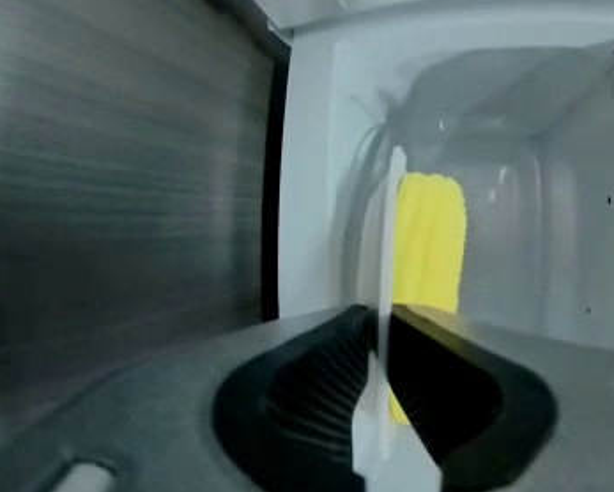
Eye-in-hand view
Operator: Point to the corn.
Robot: (430,246)
Operator: I'm wondering how far the spot at pixel (602,29) is from the spot at pixel (310,23). Measure in centimeters. Roughly is fine. Write numbers in words.
Robot: Fifteen centimetres.
